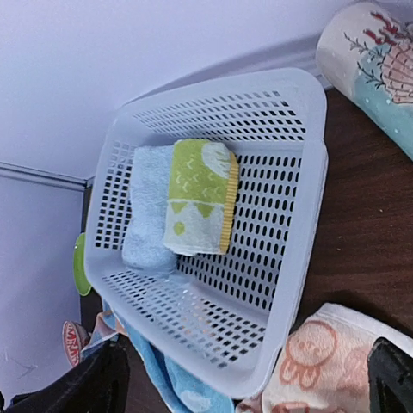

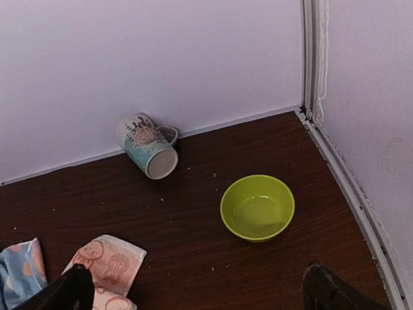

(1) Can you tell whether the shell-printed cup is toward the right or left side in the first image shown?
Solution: right
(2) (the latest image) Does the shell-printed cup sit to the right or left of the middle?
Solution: left
